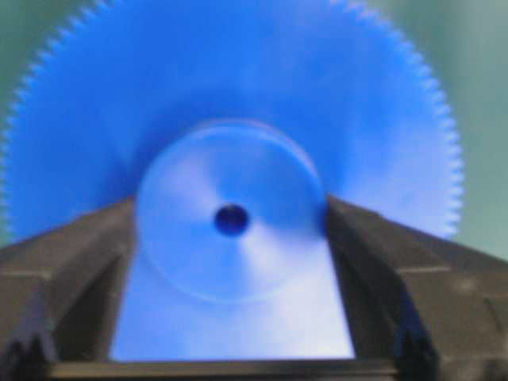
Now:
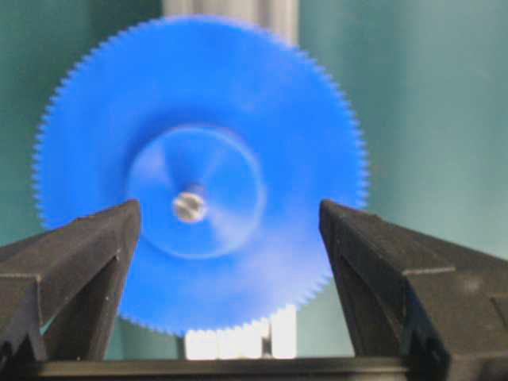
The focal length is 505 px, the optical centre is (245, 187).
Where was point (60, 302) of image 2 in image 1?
on the gripper
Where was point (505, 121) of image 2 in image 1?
out of view
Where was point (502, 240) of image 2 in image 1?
out of view
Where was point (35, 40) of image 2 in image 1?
out of view
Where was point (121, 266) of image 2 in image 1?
on the gripper
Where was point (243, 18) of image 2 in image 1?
out of view
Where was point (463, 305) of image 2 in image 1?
on the gripper
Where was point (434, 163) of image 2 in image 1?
out of view
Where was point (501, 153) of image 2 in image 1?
out of view
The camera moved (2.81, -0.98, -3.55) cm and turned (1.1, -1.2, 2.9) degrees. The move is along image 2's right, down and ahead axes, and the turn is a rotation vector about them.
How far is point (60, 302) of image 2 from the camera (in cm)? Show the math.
In image 1: it moves with the camera, so can't triangulate
Estimated depth ≈ 10.7 cm
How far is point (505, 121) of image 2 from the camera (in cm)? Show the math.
In image 1: out of view, so can't triangulate
Estimated depth ≈ 27.0 cm
